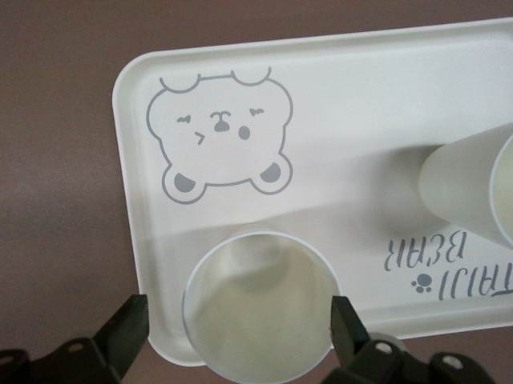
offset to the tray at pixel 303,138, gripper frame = Right 42 mm, then up 98 mm, then forward 69 mm
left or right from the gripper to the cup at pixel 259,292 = Right
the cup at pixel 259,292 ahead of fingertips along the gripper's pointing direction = 59 mm
